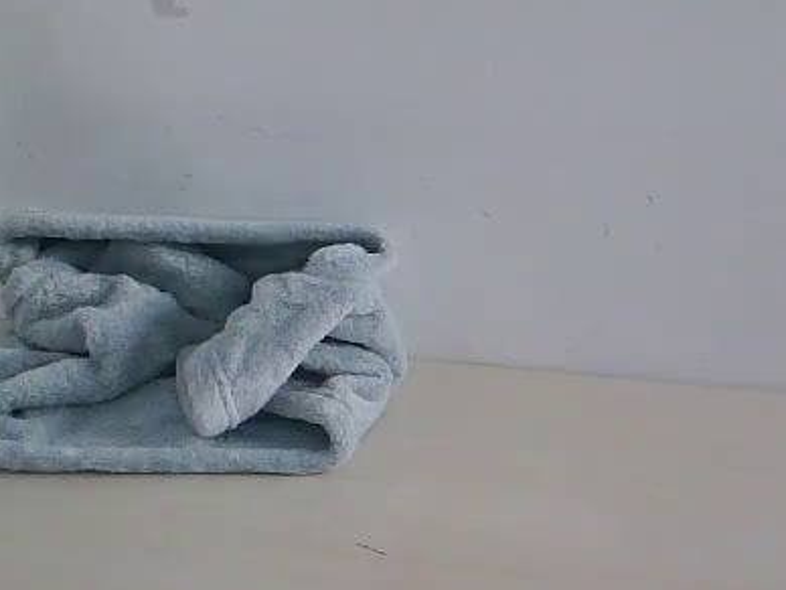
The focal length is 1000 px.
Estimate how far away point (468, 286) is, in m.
0.668
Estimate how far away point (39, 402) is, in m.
0.592
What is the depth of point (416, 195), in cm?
64.4
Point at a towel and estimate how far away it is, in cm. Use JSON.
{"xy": [229, 382], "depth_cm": 54.9}
